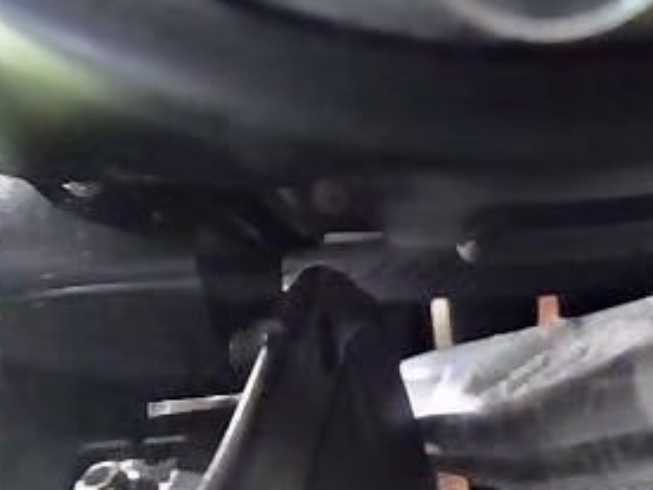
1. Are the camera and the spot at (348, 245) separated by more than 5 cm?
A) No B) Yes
B
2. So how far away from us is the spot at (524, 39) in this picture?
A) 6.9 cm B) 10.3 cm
A
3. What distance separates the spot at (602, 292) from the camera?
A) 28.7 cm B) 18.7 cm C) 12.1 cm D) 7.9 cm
D
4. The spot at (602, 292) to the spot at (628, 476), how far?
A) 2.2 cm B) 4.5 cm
A
